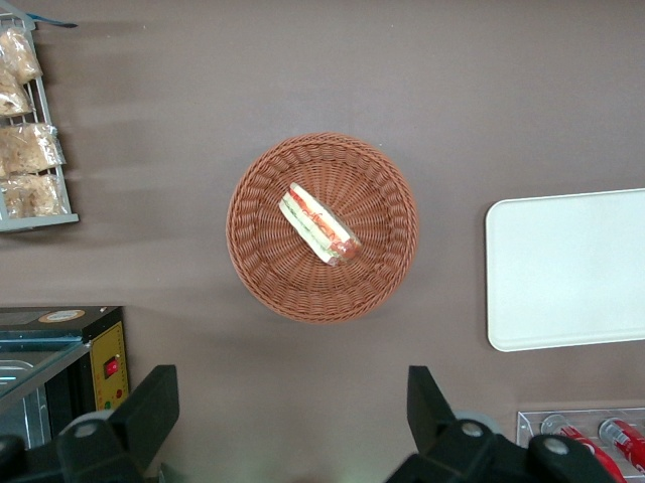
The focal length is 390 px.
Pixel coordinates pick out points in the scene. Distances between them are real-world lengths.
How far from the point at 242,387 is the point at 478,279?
0.435 meters

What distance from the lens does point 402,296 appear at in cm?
64.5

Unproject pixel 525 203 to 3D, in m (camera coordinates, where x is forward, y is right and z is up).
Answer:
(0.618, 0.318, 0.068)

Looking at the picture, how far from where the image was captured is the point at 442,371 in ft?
2.214

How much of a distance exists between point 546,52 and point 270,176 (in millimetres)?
459

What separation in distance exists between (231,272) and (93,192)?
0.810 feet

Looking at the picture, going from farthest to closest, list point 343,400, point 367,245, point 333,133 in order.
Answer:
point 343,400 → point 367,245 → point 333,133

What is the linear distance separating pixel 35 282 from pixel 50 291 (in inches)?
1.07

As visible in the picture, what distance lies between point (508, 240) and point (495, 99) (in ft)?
0.731

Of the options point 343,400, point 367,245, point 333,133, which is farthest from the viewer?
point 343,400

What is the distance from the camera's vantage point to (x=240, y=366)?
2.156 feet

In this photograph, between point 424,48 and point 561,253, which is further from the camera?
point 561,253

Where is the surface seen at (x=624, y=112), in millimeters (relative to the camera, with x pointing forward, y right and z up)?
(605, 465, 210)

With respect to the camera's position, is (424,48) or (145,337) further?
(145,337)

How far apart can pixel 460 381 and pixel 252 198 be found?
1.526ft

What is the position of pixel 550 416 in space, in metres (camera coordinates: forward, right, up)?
(0.678, 0.394, -0.296)

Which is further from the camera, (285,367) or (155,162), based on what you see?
(285,367)

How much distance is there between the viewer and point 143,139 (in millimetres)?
597

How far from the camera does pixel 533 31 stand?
585 mm

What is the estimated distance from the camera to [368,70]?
0.590 meters

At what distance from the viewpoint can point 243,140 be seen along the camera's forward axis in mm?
602

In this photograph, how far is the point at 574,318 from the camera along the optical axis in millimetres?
649

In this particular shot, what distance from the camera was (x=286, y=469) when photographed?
26.89 inches
